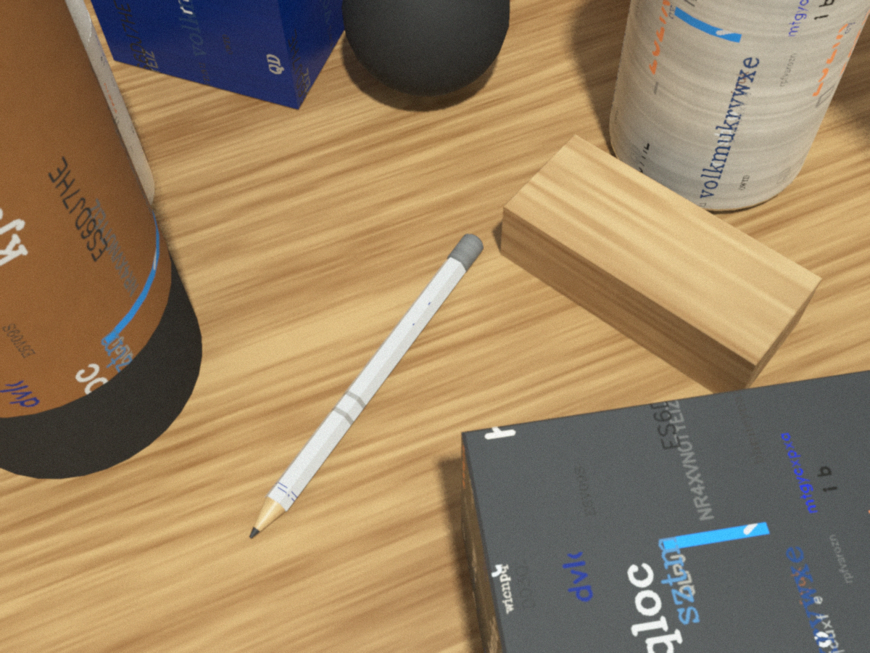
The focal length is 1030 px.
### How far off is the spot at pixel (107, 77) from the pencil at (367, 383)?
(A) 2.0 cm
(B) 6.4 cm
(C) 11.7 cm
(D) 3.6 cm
(C)

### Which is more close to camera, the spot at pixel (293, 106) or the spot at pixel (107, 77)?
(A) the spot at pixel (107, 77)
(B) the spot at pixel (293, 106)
(A)

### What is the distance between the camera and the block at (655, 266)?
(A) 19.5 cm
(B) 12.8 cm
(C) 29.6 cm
(C)

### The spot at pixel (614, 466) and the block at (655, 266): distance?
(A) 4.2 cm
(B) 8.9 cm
(B)

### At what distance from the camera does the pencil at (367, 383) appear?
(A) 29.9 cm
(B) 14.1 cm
(A)

